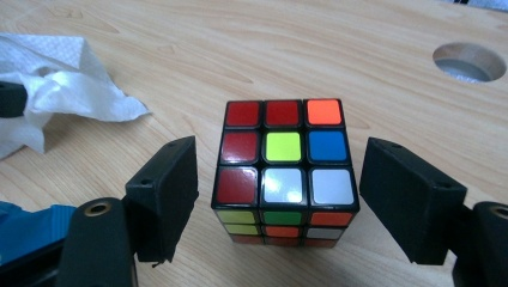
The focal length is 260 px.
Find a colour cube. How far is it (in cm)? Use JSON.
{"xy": [284, 199], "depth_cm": 8.6}
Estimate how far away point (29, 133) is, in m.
0.183
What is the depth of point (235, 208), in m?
0.080
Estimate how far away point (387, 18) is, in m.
0.252
